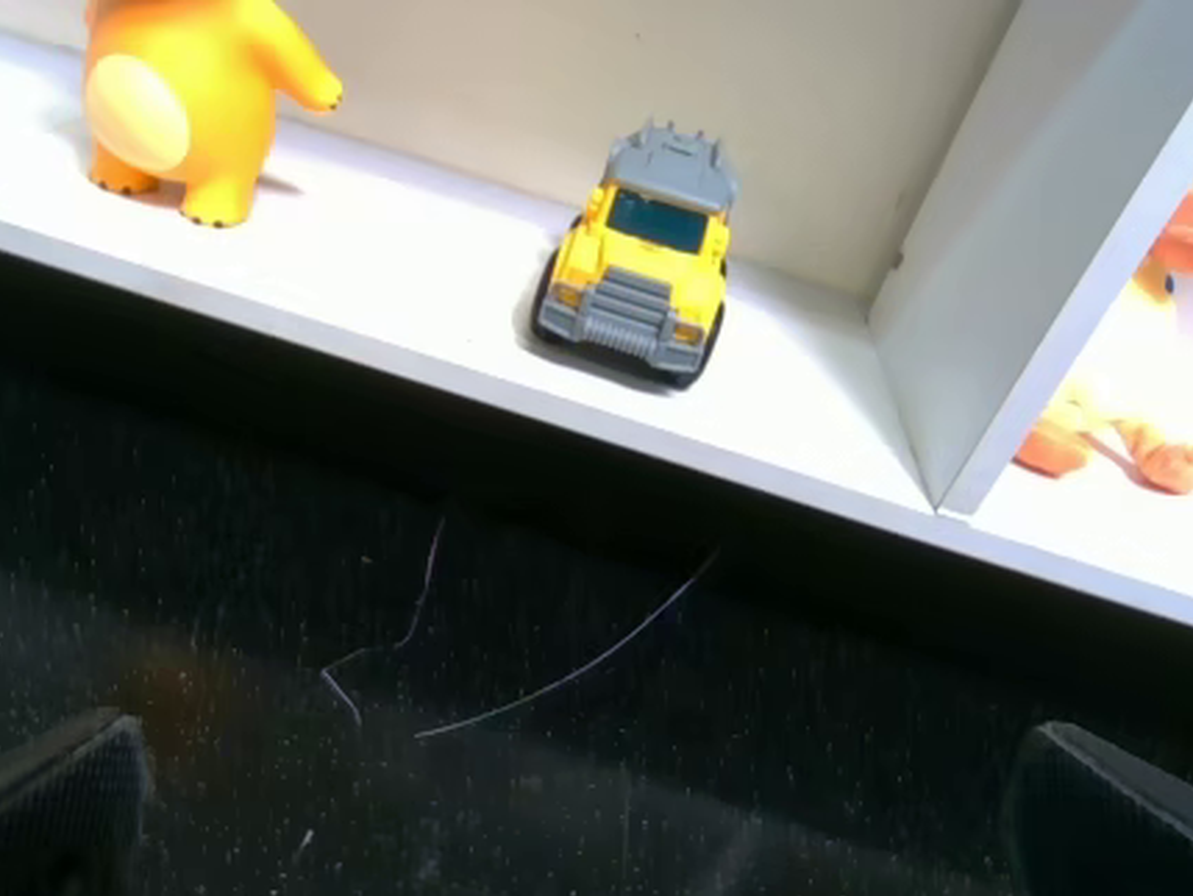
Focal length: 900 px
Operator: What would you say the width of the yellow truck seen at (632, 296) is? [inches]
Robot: 2.0
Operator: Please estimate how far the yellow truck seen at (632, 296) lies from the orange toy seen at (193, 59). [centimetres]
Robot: 16.9
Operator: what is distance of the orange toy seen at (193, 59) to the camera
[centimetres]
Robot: 30.3
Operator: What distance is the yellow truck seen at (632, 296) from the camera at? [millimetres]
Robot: 291
